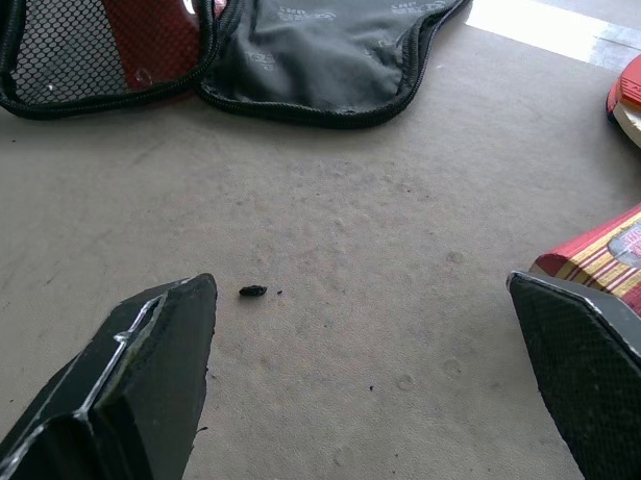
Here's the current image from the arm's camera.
Input: Does the camera see the surface at (353, 22) at a greater distance than the surface at (625, 82)?
Output: yep
Input: What's the z-distance of the surface at (232, 23) from the camera? Answer in a sentence.
Output: The range from the camera to the surface at (232, 23) is 22.9 cm.
Input: Estimate depth: the surface at (452, 100). Answer in a sentence.
Output: The distance between the lens and the surface at (452, 100) is 22.6 cm.
Input: Tell me the distance from the camera to the surface at (211, 334). Answer in a sentence.
Output: In this image, the depth of the surface at (211, 334) is roughly 9.7 cm.
Input: For the log: distance between the surface at (625, 82) and the surface at (38, 230)? Answer in a sentence.
Output: The direct distance between the surface at (625, 82) and the surface at (38, 230) works out to 28.2 cm.
Input: Give me the depth of the surface at (302, 215). Answer in a sentence.
Output: Along the camera's viewing axis, the surface at (302, 215) is 17.7 cm out.
